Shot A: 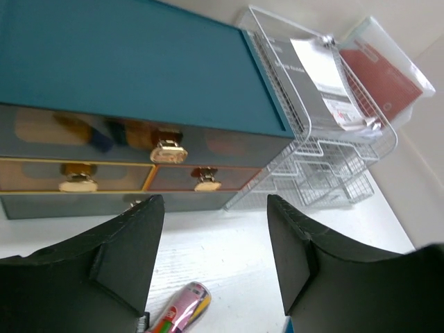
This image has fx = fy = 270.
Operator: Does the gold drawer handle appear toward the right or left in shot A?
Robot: left
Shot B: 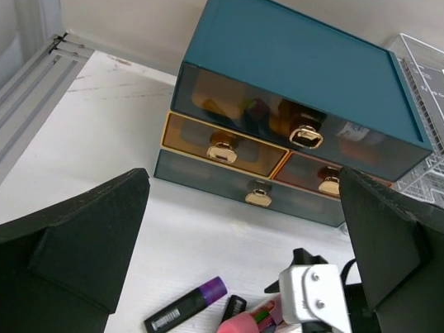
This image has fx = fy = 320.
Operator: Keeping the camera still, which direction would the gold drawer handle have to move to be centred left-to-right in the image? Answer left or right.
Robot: left
